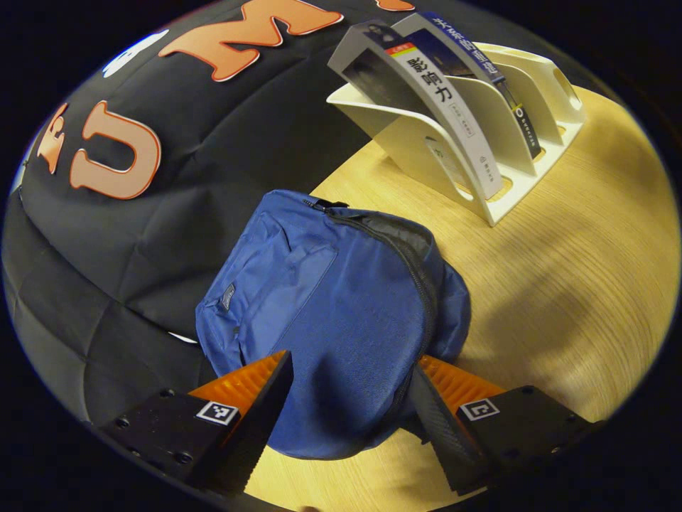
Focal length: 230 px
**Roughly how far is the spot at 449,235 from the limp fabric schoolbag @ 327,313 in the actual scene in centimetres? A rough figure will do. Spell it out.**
Fifteen centimetres

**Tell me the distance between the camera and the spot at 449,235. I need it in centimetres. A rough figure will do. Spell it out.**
Twenty-two centimetres

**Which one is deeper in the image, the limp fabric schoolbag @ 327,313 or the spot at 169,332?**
The spot at 169,332

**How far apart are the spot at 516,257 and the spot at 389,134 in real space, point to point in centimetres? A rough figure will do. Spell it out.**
Nineteen centimetres

